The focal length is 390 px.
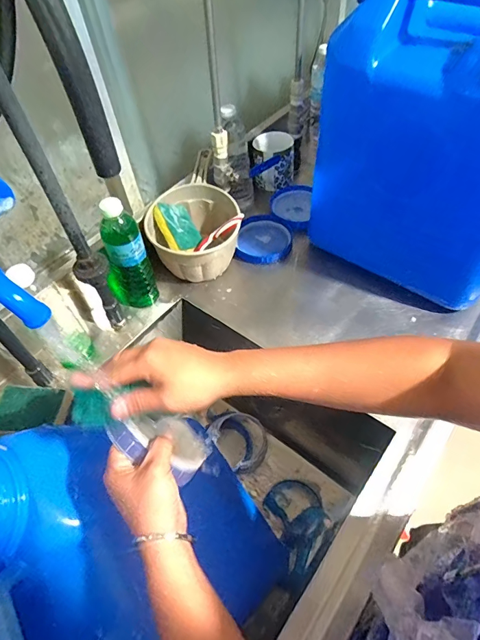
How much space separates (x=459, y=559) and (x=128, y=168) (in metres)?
0.754

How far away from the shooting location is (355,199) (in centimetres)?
59.8

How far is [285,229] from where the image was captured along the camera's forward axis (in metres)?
0.786

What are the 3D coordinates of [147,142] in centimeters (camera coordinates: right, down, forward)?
(-18.3, -34.8, 76.3)

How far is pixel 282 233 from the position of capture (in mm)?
786

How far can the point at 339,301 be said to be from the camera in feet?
2.278

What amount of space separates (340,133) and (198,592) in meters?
0.571

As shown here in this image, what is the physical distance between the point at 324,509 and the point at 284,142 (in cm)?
77.6

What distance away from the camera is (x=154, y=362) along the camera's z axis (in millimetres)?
371

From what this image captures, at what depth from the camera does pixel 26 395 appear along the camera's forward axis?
1.991ft

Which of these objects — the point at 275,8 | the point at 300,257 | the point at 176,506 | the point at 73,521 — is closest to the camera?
the point at 176,506

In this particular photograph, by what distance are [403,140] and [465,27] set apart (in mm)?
157

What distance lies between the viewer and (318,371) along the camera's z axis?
1.221ft

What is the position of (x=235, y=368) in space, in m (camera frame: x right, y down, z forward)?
(-0.004, 0.049, 0.385)

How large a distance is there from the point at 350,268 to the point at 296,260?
0.107 meters

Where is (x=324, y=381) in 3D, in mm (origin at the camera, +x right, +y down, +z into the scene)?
(81, 59, 371)

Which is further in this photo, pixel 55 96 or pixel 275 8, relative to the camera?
pixel 275 8

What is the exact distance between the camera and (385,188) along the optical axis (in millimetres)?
557

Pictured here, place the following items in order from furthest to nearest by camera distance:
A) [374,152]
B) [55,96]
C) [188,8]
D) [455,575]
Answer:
[188,8], [55,96], [374,152], [455,575]

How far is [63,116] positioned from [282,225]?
433 mm

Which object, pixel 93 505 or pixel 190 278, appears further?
pixel 190 278

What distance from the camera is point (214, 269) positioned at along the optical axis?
2.290 feet
